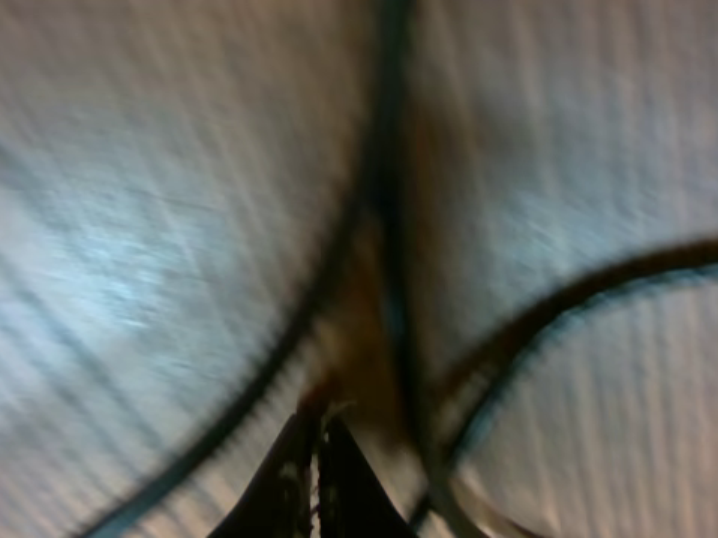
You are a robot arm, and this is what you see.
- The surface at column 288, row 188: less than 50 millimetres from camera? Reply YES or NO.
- NO
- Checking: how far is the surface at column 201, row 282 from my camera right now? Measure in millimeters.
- Its depth is about 84 millimetres.
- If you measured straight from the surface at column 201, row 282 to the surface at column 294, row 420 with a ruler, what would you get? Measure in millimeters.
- Looks like 30 millimetres.
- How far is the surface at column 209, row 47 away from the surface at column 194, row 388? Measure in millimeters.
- 62 millimetres
